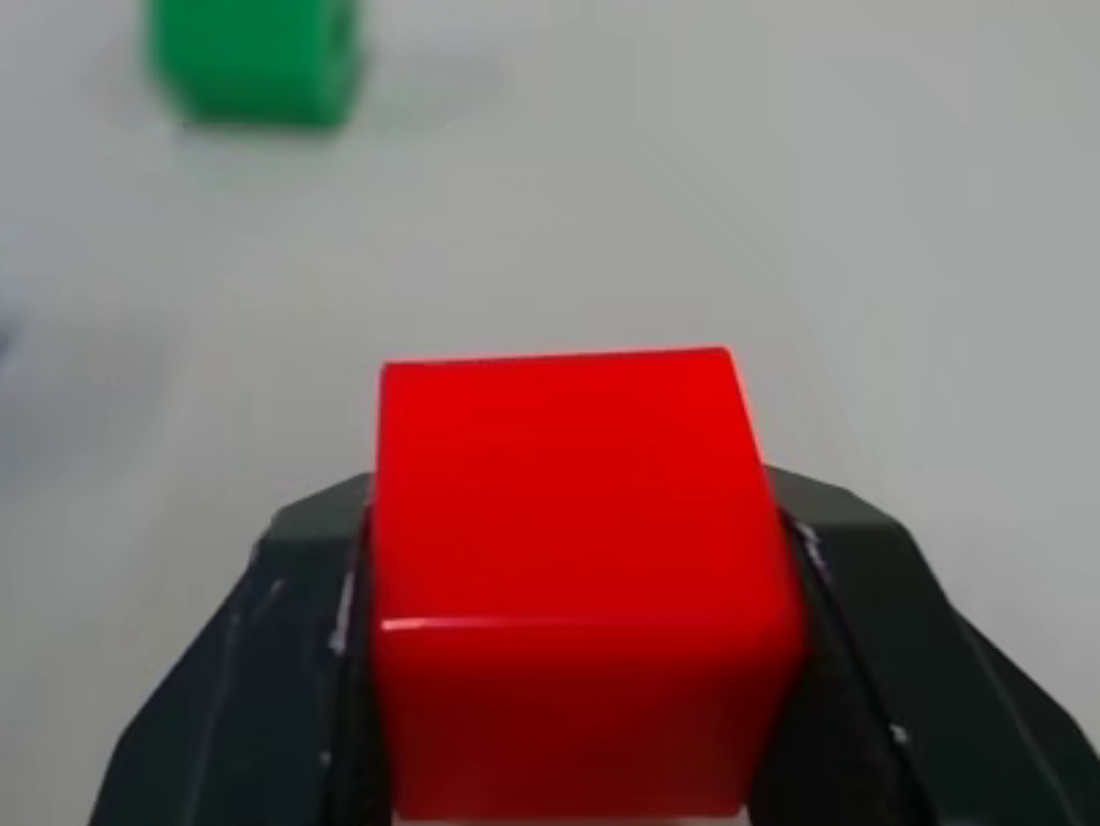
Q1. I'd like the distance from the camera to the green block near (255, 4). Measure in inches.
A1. The estimated depth of the green block near (255, 4) from the camera is 6.5 in.

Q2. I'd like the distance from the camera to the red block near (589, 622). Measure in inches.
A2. The estimated depth of the red block near (589, 622) from the camera is 2.8 in.

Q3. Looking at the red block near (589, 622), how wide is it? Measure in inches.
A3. Edge to edge, the red block near (589, 622) spans 1.1 in.

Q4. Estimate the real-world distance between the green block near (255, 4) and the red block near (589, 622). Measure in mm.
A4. The green block near (255, 4) and the red block near (589, 622) are 130 mm apart.

